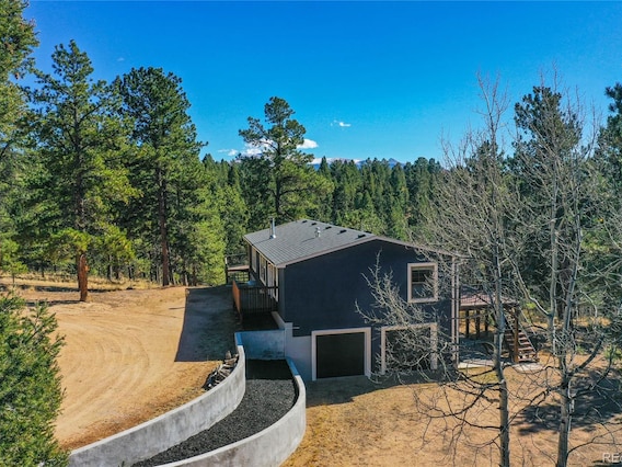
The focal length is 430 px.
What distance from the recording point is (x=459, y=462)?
1044 centimetres

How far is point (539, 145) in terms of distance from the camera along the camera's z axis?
7489mm

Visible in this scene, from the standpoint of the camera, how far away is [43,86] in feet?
59.9

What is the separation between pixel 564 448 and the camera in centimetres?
726

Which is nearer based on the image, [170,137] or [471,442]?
[471,442]

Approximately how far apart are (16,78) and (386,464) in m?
20.8

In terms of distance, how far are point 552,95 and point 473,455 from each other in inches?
343

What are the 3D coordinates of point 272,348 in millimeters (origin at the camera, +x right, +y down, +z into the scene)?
(-1364, 4039, 15218)

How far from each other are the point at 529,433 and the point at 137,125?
23.6 meters

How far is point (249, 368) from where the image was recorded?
14378mm

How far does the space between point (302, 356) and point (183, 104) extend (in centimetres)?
1768

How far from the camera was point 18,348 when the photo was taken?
566 centimetres

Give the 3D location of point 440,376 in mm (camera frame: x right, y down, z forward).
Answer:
(4725, 5194, 15497)

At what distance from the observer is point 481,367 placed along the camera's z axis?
16027 mm

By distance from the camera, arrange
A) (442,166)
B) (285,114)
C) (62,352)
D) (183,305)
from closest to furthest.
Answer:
(442,166), (62,352), (183,305), (285,114)

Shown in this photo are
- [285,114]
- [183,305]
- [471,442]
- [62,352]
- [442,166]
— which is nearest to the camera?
[442,166]

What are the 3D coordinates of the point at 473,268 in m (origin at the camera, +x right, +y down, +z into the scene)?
(3.26, 0.69, 8.51)

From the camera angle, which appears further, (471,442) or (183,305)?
(183,305)

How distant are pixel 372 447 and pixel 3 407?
8625 mm

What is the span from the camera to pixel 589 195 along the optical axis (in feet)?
23.2

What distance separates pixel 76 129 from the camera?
63.8 feet

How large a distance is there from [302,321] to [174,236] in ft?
53.2

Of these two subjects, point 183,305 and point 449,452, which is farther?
point 183,305
